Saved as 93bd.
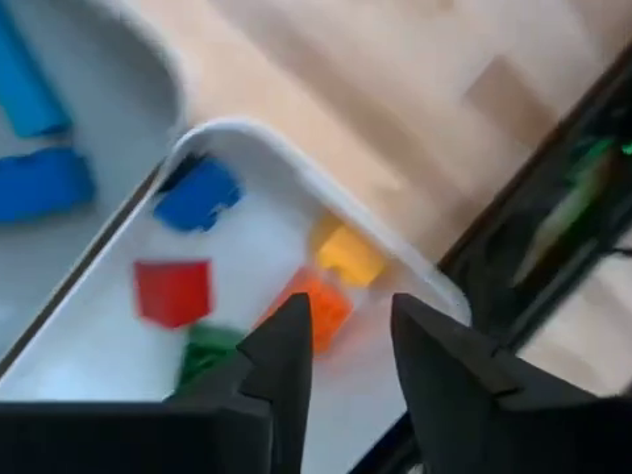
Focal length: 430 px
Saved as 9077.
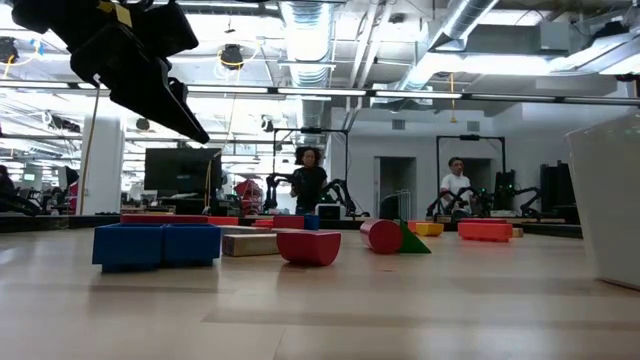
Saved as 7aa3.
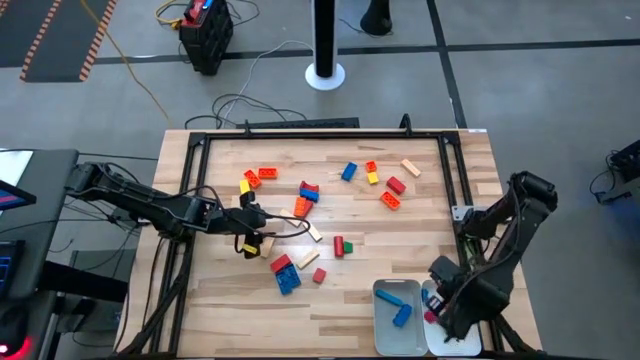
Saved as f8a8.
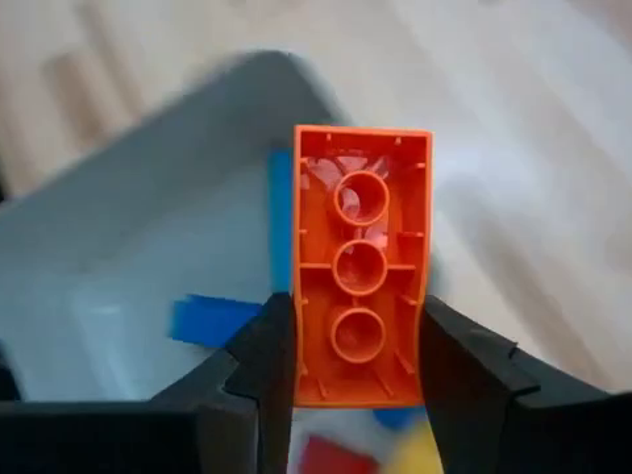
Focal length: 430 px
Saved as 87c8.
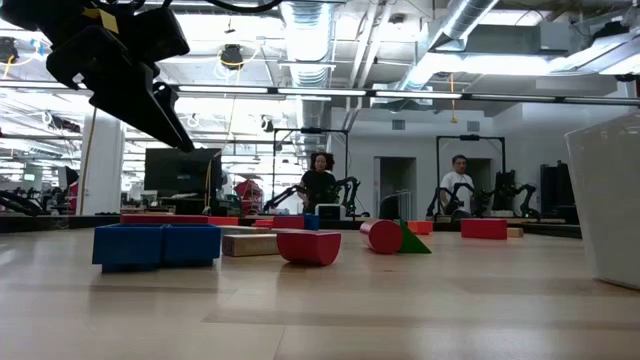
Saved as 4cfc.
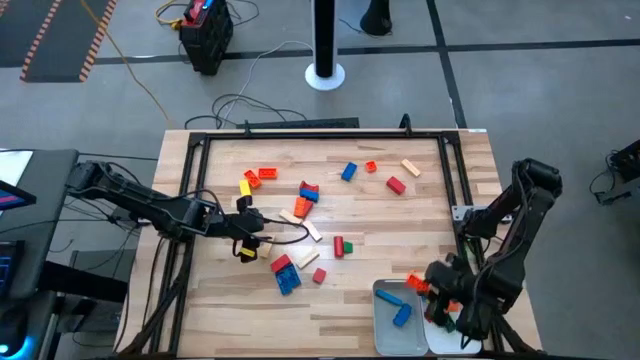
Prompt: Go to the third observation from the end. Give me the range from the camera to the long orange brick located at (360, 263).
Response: I'd say 10.0 cm.

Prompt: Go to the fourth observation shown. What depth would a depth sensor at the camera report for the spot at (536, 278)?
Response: Close to 21.8 cm.

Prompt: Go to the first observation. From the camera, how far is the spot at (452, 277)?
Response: 24.2 cm, roughly.

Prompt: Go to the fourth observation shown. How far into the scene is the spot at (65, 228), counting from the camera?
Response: It's about 21.6 cm away.

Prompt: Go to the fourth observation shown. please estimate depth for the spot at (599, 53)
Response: Roughly 23.4 cm from the viewpoint.

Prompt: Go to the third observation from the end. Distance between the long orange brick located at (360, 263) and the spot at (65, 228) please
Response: It comes to 18.0 cm.

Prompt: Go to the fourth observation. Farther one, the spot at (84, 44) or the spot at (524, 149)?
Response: The spot at (84, 44) sits farther back.

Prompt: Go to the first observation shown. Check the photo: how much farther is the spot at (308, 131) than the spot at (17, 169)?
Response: I'd say 5.3 cm.

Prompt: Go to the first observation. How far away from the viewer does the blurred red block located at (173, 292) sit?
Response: Looks like 21.9 cm.

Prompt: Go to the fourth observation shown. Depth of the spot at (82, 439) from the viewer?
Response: Somewhere near 3.6 cm.

